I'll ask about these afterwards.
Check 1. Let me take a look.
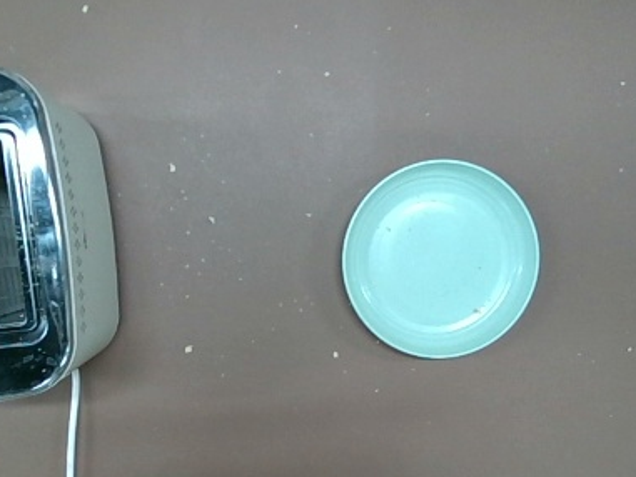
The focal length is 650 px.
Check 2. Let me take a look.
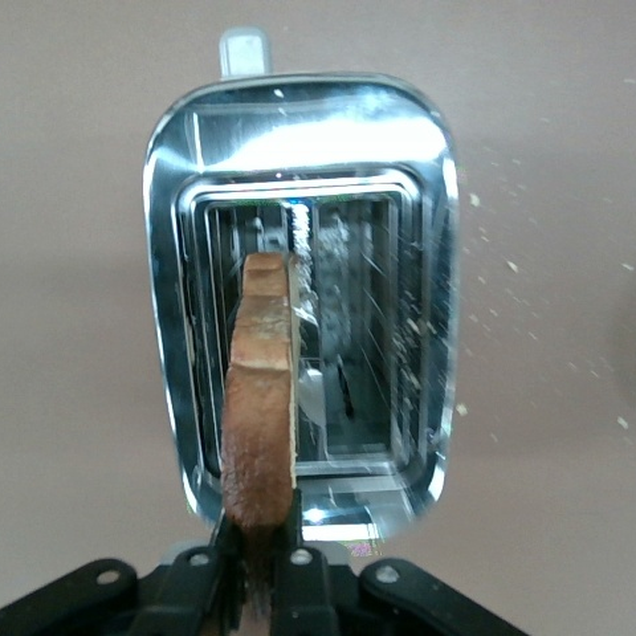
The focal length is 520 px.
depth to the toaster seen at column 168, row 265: 24.6 cm
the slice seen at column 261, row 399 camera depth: 14.3 cm
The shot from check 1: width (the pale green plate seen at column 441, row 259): 19.6 cm
